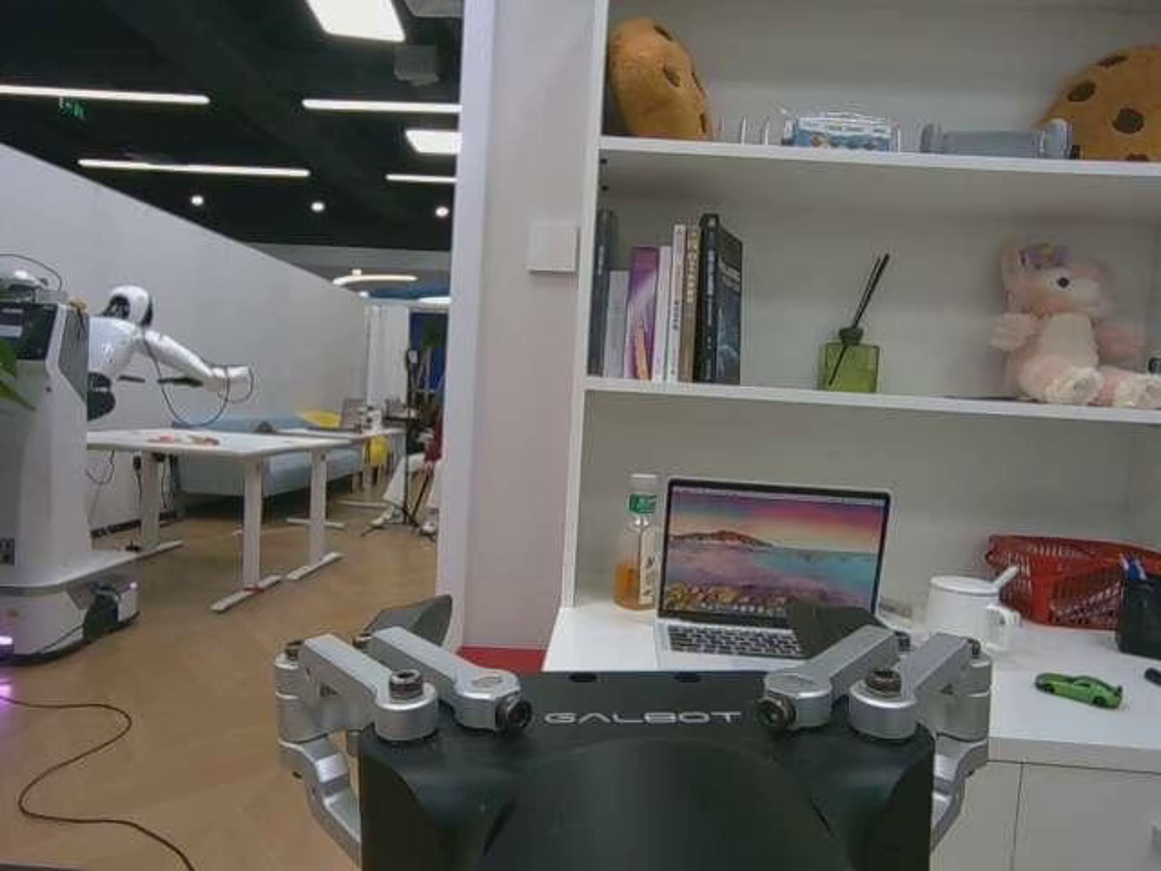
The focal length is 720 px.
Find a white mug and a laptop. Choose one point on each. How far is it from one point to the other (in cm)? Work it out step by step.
White mug: pixel (960, 610), depth: about 92.2 cm
Laptop: pixel (770, 577), depth: about 97.6 cm
Offset across the image: about 23.7 cm
Depth offset = 97.6 - 92.2 = 5.4 cm
Total distance = sqrt(offset across the image^2 + depth offset^2) = sqrt(23.7^2 + 5.4^2) = 24.3 cm
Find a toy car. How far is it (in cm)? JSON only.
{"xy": [1080, 690], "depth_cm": 81.0}
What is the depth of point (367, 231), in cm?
665.8
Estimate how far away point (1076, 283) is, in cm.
113.1
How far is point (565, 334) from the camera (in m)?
1.25
